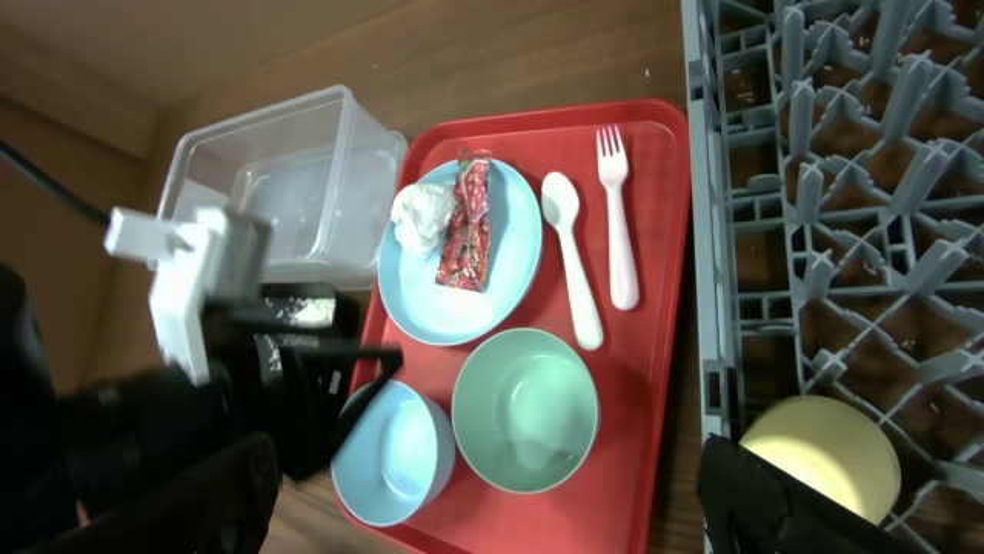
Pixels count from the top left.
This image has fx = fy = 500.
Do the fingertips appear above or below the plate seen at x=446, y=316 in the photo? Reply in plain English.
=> In the photo, the fingertips are below the plate seen at x=446, y=316.
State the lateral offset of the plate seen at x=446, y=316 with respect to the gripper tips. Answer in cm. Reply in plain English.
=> Estimate: 4.1 cm left.
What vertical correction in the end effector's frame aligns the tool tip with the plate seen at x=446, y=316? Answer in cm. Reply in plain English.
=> Move the gripper 16.3 cm down.
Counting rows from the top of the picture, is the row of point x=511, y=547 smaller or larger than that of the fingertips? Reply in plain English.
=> The row number is larger for point x=511, y=547.
